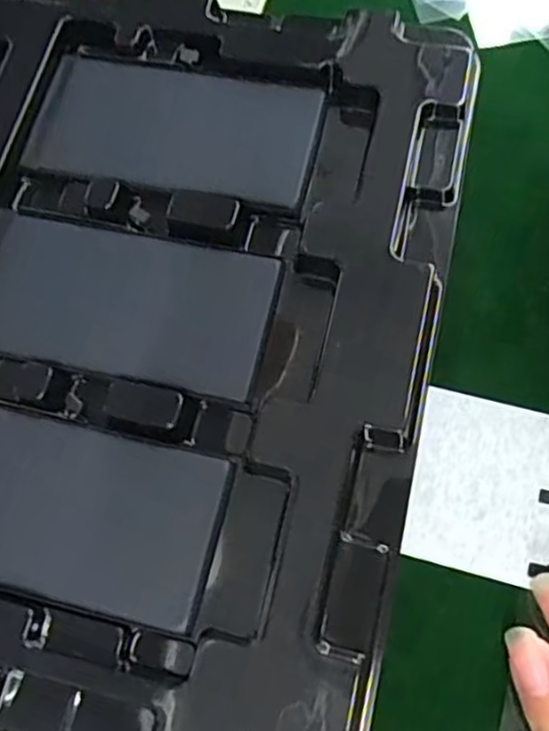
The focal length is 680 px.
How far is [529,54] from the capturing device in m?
0.25

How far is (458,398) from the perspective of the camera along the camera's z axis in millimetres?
207

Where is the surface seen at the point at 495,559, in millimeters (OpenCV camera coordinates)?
(62, 54, 190)

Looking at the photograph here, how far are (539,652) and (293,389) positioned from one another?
9.2 centimetres

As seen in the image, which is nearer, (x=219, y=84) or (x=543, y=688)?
(x=543, y=688)

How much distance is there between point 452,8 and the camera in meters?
0.26

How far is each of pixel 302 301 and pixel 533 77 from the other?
0.441 feet

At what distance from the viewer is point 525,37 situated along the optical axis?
0.25 m

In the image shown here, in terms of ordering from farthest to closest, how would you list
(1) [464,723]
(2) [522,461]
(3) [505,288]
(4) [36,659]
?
(3) [505,288] → (2) [522,461] → (1) [464,723] → (4) [36,659]

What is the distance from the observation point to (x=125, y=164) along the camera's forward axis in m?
0.21

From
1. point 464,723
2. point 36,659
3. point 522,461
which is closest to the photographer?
point 36,659

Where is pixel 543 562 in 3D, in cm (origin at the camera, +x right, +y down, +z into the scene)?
(7.5, 5.5, 18.9)

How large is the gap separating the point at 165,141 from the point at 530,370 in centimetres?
13.2

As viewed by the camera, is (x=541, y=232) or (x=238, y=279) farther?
(x=541, y=232)

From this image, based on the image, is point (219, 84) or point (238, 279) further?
point (219, 84)

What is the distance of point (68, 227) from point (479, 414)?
13.4 cm

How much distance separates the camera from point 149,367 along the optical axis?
0.19 metres

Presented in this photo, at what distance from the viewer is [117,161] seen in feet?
0.69

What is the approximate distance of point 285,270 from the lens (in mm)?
194

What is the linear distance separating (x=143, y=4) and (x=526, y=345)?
0.536ft

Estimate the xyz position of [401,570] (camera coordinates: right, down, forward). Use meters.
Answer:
(0.036, 0.057, 0.191)

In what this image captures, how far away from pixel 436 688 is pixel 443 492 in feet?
0.17

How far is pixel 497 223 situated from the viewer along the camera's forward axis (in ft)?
0.75
